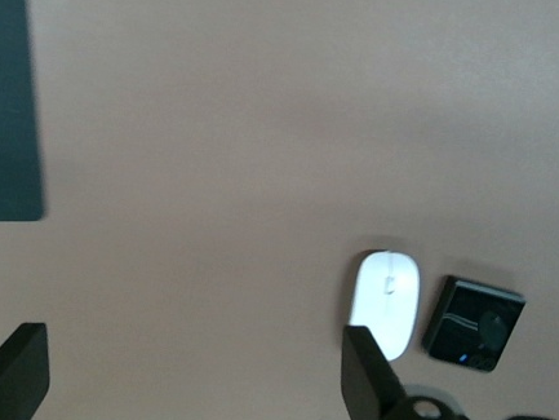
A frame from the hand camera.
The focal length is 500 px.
<question>Tell me the sideways offset of the white oval mouse at (386,303) relative to the end effector. Measure in millimetres. Use a full sentence.</question>
<answer>Relative to the jaws, the side-to-side position of the white oval mouse at (386,303) is 157 mm right.</answer>
<question>How far must I push the gripper forward so the fingertips line up with the white oval mouse at (386,303) in millimetres? Use a full sentence.</question>
<answer>The approach depth from the fingertips to the white oval mouse at (386,303) is about 285 mm.</answer>
<question>Looking at the image, how far left or right of the fingertips is the small black phone at (474,322) in millimetres? Use a full sentence.</question>
<answer>Laterally, the small black phone at (474,322) lies away from the gripper tips by 249 mm right.</answer>
<question>Along the approach direction, how far must the gripper still advance to reach the small black phone at (474,322) in millimetres? Use a full sentence.</question>
<answer>Moving straight along its axis, the tool tip reaches the level of the small black phone at (474,322) after 305 mm.</answer>
